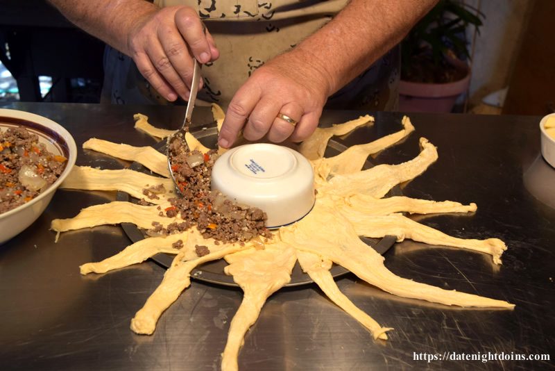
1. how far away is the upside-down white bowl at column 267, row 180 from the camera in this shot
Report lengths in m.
Approximately 0.997 m
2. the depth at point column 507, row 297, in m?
Approximately 0.945 m
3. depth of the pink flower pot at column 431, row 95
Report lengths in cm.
Approximately 190.8 cm
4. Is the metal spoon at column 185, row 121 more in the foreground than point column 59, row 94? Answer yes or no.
Yes
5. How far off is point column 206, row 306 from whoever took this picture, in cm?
Approximately 92.4 cm
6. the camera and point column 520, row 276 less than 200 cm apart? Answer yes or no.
Yes
